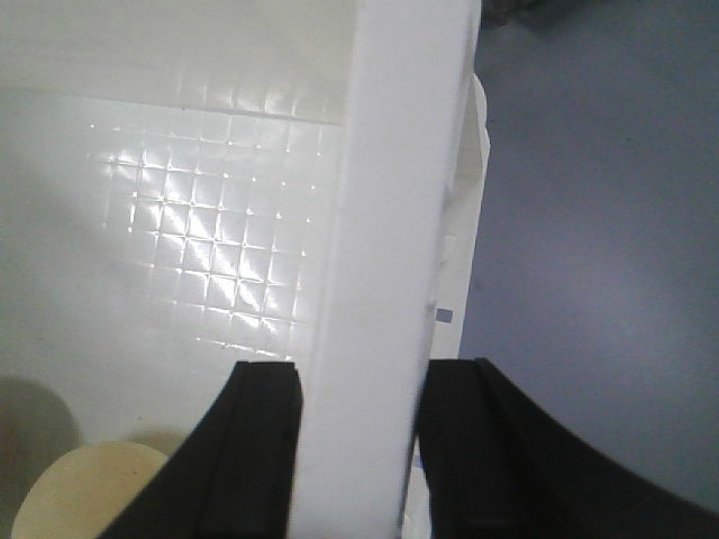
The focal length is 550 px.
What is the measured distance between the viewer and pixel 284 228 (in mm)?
327

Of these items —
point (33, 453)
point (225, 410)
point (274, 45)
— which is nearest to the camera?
point (225, 410)

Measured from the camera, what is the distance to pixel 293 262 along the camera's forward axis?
325 mm

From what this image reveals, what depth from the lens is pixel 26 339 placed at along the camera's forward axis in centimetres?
35.3

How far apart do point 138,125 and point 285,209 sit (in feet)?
0.352

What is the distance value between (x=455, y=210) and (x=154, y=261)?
18.8 cm

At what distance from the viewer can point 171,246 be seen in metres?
0.339

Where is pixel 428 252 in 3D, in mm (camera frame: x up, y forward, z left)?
(0, 89, -11)

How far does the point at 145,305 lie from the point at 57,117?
13.3 cm

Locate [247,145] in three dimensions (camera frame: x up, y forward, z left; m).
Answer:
(0.063, 0.329, 0.066)

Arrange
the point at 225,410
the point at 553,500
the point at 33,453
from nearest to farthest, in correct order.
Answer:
the point at 553,500, the point at 225,410, the point at 33,453

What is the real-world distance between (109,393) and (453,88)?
12.57 inches

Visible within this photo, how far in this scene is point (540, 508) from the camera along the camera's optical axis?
71 mm

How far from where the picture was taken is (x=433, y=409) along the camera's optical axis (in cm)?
9.8

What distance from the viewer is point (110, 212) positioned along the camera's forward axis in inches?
13.67

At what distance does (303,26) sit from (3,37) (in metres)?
0.168

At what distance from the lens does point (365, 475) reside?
0.279ft

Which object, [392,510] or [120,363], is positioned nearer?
[392,510]

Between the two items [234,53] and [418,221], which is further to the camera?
[234,53]

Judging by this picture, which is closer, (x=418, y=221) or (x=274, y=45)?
(x=418, y=221)

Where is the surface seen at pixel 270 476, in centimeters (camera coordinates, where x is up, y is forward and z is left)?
(-3.2, 8.0, 1.3)

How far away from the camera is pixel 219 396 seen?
99mm

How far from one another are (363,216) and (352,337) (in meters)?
0.019
